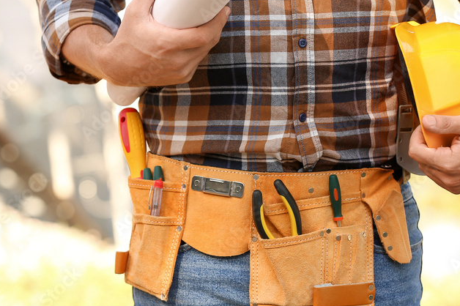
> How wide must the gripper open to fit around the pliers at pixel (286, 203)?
2.6 inches.
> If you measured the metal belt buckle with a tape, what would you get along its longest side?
2.6 inches.
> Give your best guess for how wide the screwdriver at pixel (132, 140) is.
1.4 inches.
